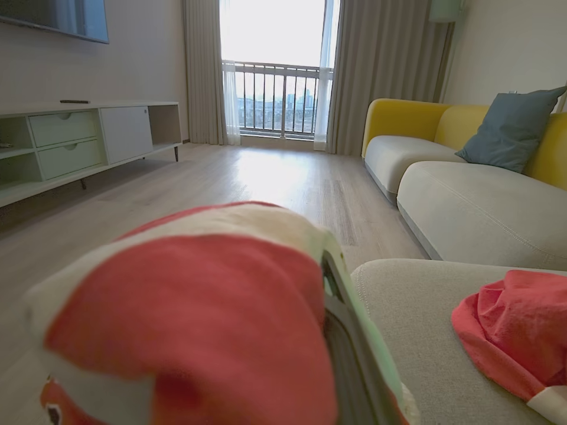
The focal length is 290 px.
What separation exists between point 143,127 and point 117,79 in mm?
579

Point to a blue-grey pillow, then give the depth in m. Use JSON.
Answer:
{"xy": [511, 127], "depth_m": 1.381}

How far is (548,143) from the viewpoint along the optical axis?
4.094 feet

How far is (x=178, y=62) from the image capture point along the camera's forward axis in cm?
318.6

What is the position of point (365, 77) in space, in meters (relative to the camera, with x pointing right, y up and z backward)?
(0.940, 1.553, -3.295)

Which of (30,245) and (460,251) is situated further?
(30,245)

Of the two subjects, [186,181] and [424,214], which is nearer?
[424,214]

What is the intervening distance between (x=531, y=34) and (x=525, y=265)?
215.2 centimetres

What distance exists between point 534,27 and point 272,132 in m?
2.68

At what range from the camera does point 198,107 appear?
3.50m

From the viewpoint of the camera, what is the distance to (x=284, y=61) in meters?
3.42

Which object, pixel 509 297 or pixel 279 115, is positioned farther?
pixel 279 115

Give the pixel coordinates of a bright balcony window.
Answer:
[275,100]

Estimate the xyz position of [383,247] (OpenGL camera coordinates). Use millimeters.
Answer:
(456, -160, -1313)

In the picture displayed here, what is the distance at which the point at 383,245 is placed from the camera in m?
1.32

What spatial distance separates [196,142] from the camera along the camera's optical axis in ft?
11.94

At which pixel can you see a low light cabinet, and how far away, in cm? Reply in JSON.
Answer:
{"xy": [48, 147], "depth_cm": 136.3}

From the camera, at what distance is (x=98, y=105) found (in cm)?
159.1

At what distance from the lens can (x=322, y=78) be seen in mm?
3419

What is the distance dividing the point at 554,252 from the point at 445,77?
3299mm
